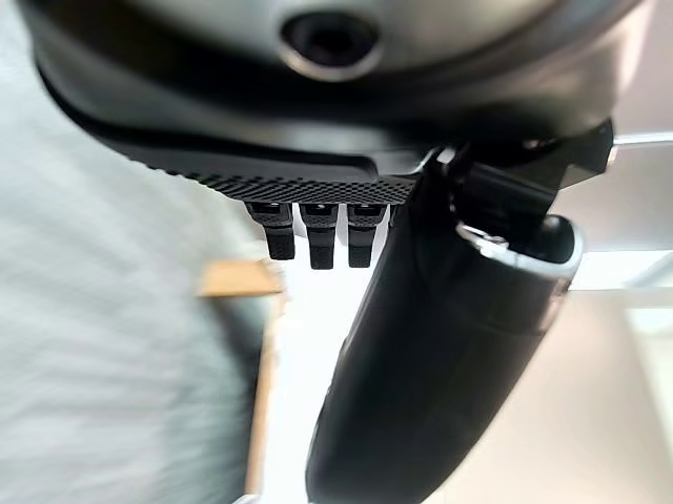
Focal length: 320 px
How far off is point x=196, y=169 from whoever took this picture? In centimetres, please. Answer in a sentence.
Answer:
Along the camera's viewing axis, point x=196, y=169 is 6.5 cm out.
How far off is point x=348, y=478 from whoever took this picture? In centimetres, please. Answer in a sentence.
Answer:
Along the camera's viewing axis, point x=348, y=478 is 7.7 cm out.
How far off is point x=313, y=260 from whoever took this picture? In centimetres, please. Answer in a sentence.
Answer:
Along the camera's viewing axis, point x=313, y=260 is 19.0 cm out.
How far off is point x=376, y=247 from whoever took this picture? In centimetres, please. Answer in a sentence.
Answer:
Along the camera's viewing axis, point x=376, y=247 is 16.9 cm out.
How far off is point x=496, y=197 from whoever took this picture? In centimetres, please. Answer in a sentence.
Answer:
Along the camera's viewing axis, point x=496, y=197 is 5.9 cm out.
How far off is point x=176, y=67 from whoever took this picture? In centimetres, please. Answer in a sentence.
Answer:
Along the camera's viewing axis, point x=176, y=67 is 4.4 cm out.
